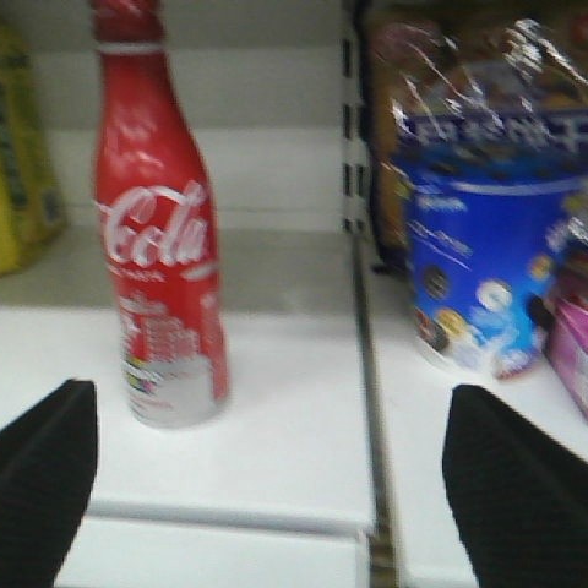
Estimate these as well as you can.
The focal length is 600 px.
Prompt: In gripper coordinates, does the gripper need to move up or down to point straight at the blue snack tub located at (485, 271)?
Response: Down

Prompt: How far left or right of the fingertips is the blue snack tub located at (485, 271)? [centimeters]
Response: Right 10.3 centimeters

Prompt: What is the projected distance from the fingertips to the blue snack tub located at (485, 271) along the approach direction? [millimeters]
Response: 175 millimeters

